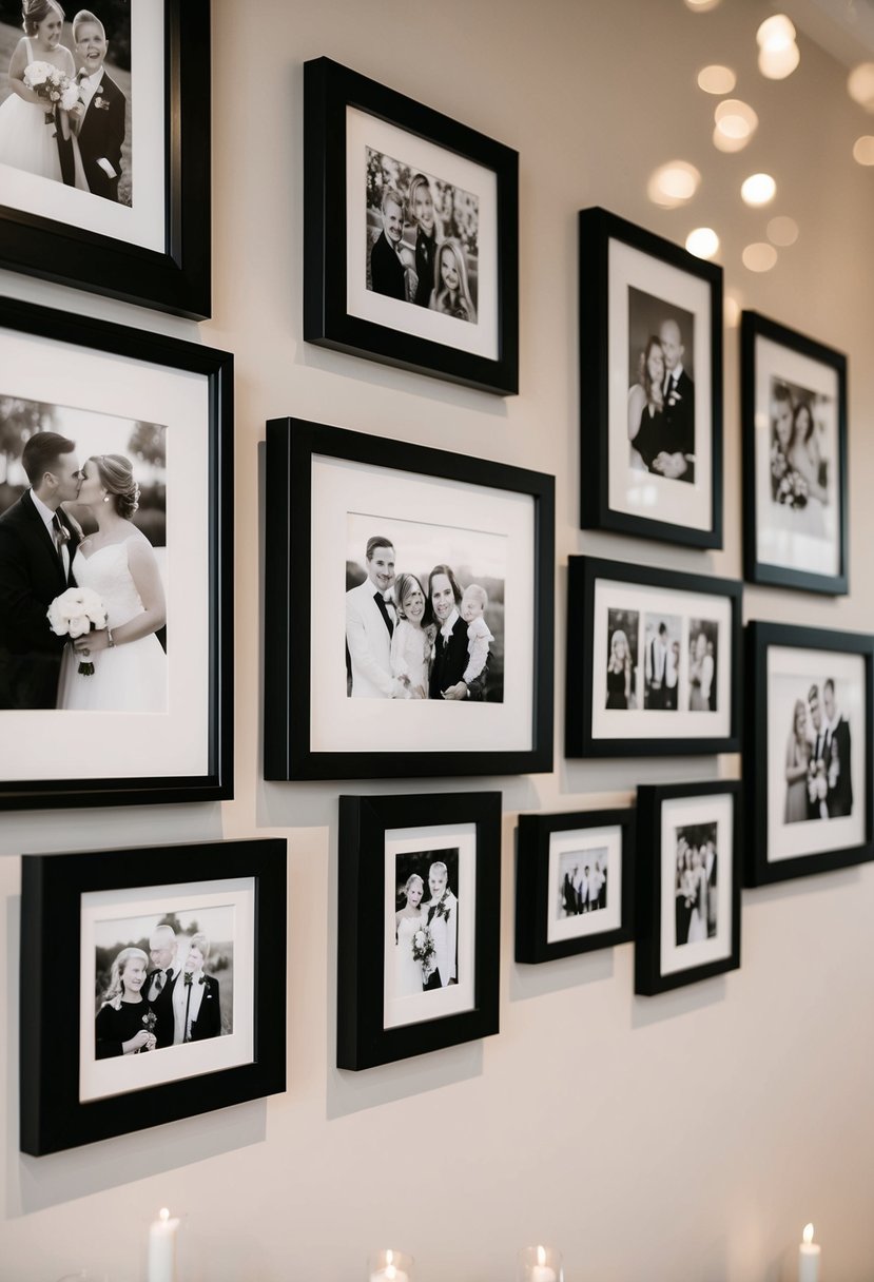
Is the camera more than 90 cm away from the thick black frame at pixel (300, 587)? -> Yes
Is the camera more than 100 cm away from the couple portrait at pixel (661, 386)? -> Yes
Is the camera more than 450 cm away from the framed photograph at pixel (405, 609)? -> No
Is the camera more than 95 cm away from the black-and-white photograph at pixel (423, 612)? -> Yes
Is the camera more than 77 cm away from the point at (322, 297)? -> Yes
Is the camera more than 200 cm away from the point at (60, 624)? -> No
